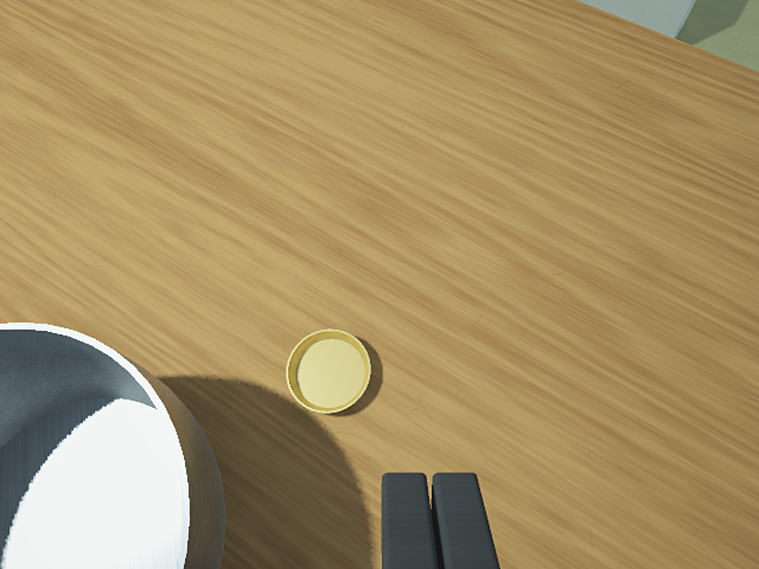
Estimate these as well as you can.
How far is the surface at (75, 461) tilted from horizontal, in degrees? 0 deg.
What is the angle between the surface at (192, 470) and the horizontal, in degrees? 90 deg.
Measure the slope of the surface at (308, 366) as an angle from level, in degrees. 0 deg.
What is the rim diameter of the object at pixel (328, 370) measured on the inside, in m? 0.063m.
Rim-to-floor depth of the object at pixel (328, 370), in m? 0.009m.
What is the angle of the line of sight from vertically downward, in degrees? 22 deg.
